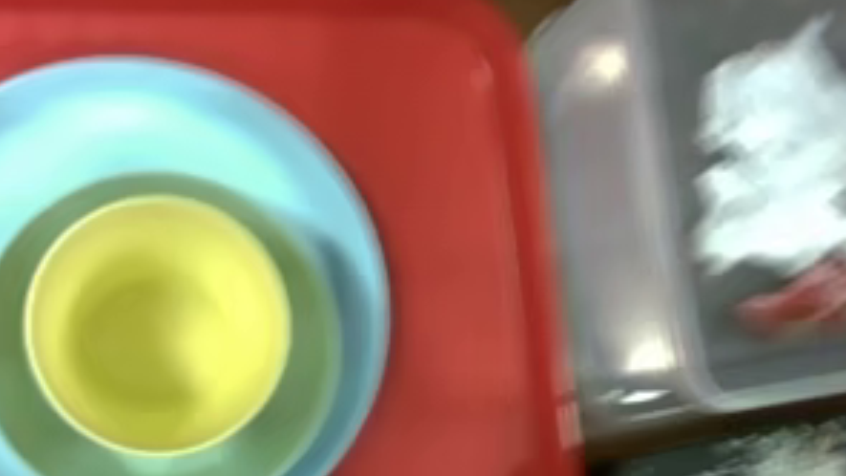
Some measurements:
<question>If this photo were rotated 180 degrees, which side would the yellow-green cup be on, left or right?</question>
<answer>right</answer>
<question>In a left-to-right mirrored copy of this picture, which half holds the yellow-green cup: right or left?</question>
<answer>right</answer>
